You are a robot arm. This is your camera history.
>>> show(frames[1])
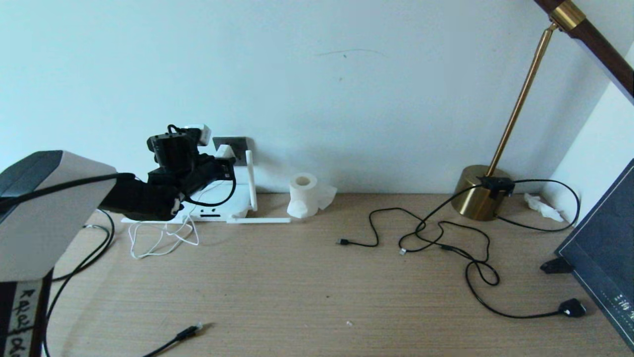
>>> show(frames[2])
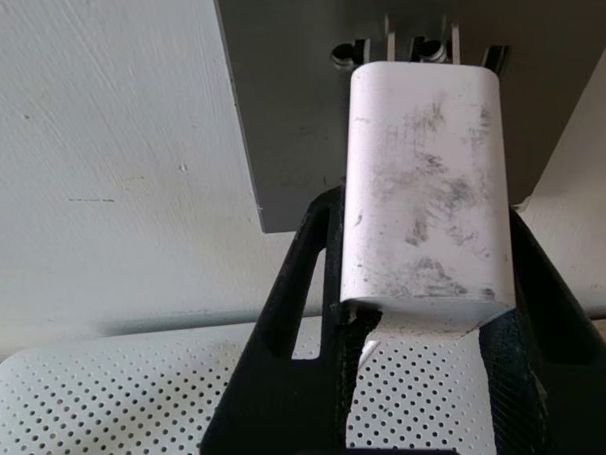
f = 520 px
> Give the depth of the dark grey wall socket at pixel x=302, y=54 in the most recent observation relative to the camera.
0.115 meters.
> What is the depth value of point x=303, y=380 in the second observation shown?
0.077 meters.
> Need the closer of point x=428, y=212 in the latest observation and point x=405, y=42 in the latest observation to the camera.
Point x=428, y=212 in the latest observation.
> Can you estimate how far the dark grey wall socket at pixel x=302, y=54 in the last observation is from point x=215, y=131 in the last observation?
0.042 meters.
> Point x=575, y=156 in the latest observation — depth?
0.158 meters.
